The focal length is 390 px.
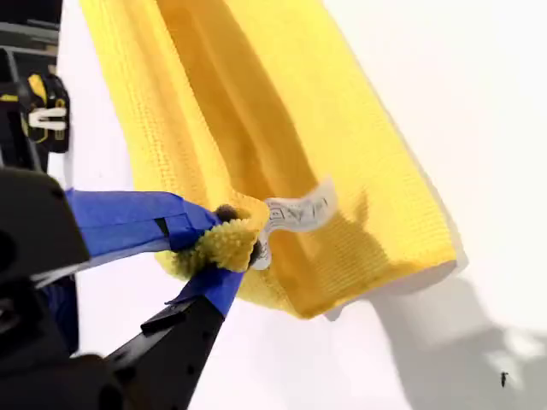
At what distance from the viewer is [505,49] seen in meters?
0.13

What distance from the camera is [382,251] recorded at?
0.16 metres

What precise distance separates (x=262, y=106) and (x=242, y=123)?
0.02m

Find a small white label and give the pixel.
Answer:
[295,214]

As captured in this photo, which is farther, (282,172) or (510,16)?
(282,172)

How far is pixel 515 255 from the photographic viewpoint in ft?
0.45

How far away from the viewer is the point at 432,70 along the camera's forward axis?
0.496 ft

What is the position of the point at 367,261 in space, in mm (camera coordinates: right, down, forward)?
(38, 24, 162)

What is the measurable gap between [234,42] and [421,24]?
0.398ft

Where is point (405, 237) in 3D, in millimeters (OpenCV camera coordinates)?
(51, 13, 153)

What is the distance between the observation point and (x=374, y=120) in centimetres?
16.7

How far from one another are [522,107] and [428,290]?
7.6 centimetres

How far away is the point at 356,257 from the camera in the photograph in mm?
165

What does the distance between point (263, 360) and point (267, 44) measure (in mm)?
188

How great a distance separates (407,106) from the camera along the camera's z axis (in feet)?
0.53

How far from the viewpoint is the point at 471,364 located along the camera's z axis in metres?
0.15

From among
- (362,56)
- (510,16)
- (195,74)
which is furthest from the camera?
(195,74)

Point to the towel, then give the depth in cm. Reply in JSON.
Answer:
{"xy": [282, 112], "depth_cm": 20.9}

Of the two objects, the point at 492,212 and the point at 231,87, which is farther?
the point at 231,87
